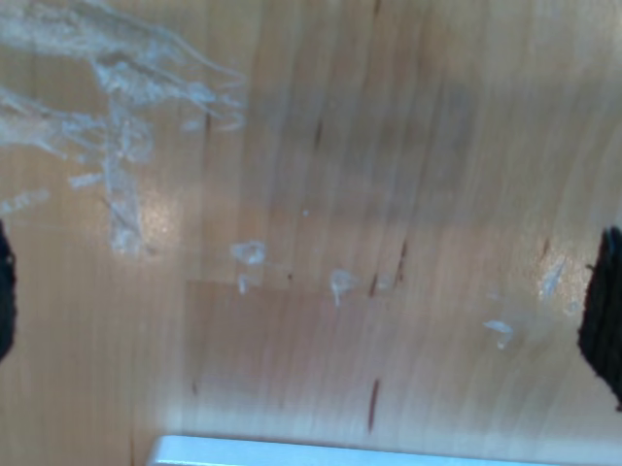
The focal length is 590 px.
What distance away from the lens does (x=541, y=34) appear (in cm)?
9.2

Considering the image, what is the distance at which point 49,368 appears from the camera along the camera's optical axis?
122 mm

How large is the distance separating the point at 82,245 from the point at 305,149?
4.5 centimetres

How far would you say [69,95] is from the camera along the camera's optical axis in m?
0.095

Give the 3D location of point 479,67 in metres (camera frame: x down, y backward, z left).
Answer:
(-0.026, -0.094, -0.026)

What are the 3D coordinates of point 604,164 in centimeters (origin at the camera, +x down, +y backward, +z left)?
(-1.1, -10.3, -5.0)

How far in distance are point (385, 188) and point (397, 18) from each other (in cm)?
2.8

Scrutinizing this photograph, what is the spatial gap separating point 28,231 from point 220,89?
44 millimetres

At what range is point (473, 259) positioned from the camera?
0.368 feet

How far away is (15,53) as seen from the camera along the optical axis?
92 mm

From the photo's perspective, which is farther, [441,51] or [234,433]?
[234,433]

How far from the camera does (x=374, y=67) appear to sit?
0.094 metres

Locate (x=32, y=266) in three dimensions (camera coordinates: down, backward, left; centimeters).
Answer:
(0.7, -11.0, 5.3)

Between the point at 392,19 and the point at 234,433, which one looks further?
the point at 234,433

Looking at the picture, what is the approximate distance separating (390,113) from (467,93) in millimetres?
13

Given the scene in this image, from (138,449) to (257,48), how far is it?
9.5cm

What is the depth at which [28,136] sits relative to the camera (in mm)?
98

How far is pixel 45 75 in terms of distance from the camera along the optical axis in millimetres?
93

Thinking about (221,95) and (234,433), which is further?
(234,433)

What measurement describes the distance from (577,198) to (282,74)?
57 mm

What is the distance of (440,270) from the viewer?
0.113 m
